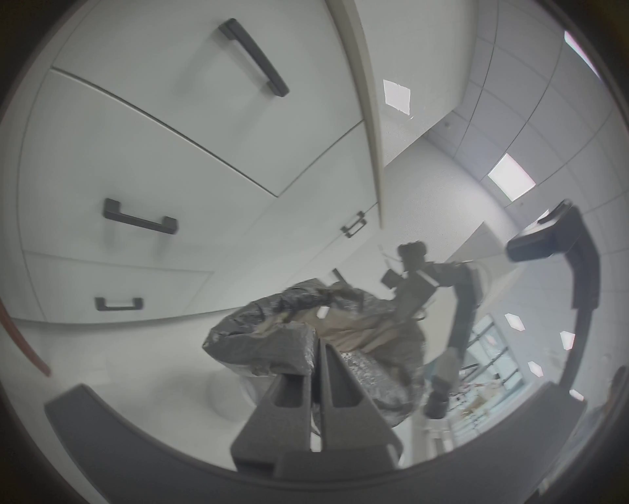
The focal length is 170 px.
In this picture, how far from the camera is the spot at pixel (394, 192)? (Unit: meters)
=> 2.371 m from the camera.
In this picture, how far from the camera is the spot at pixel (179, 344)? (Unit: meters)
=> 0.422 m from the camera.
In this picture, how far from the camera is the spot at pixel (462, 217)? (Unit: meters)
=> 1.997 m from the camera.
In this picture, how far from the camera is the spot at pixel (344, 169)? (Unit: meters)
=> 0.350 m from the camera.
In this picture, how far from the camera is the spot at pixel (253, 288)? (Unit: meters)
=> 0.578 m from the camera.
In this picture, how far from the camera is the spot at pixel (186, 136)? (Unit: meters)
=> 0.135 m from the camera.
